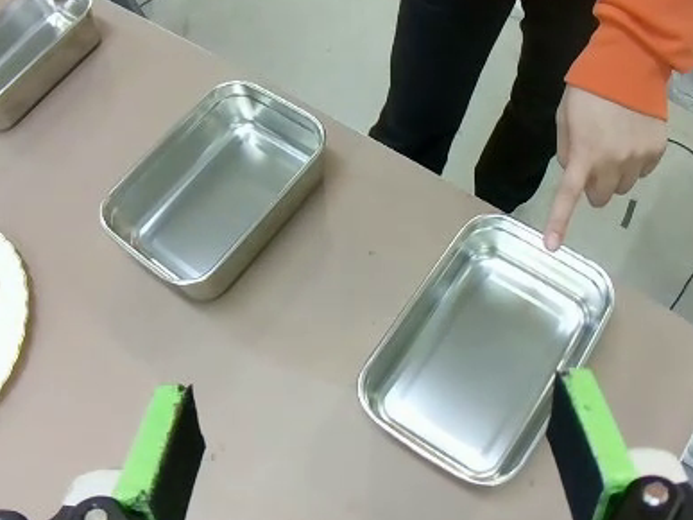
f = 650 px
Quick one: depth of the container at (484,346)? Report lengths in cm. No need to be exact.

Roughly 49 centimetres

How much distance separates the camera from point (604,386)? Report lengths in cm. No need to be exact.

Roughly 47 centimetres

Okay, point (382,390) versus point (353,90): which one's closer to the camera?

Point (382,390)

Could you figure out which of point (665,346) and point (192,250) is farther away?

Point (192,250)

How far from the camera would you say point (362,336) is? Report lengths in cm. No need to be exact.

Roughly 51 centimetres

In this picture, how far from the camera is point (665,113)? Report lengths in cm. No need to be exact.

Roughly 45 centimetres

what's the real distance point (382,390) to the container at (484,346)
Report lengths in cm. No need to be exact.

Roughly 9 centimetres

